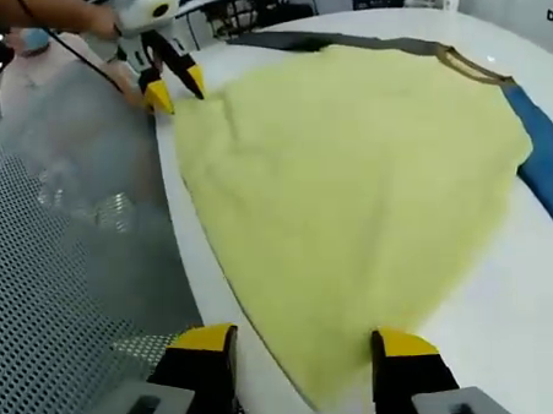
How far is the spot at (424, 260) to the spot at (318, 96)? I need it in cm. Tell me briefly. Looks like 20 centimeters.
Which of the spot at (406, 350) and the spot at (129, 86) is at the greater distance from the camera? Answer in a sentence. That would be the spot at (129, 86).
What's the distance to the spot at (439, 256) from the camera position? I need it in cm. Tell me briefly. 13 centimeters or so.
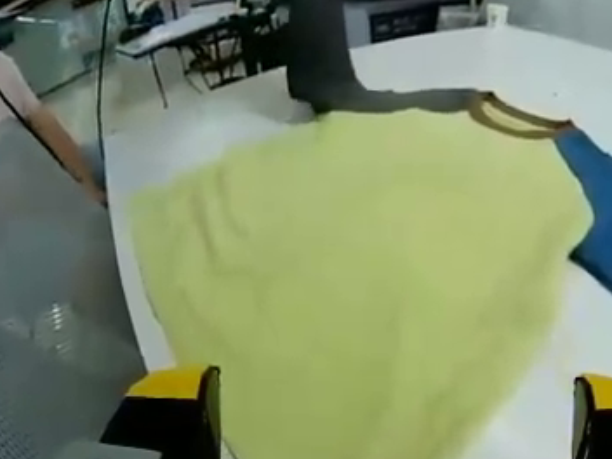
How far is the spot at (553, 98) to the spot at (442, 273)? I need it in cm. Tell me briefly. Looks like 40 centimeters.
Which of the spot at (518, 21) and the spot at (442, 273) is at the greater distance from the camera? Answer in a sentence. That would be the spot at (518, 21).
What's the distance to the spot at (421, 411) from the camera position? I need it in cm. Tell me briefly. 16 centimeters or so.
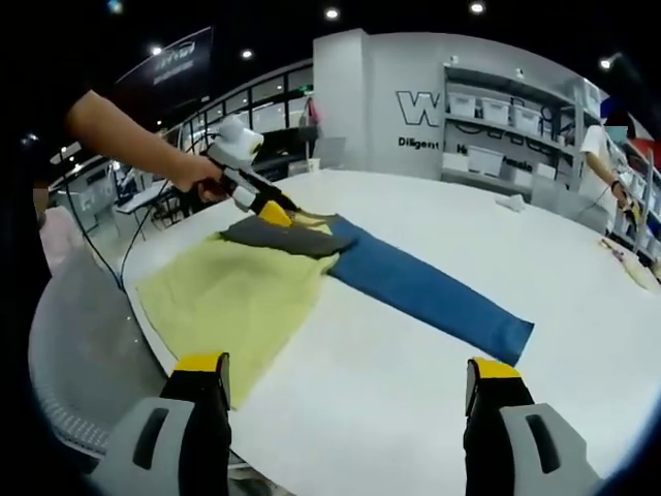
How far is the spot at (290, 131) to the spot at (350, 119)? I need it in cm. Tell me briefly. Looks like 127 centimeters.
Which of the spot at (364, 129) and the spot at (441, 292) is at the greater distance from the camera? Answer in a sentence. That would be the spot at (364, 129).
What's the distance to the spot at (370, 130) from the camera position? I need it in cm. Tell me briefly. 243 centimeters or so.
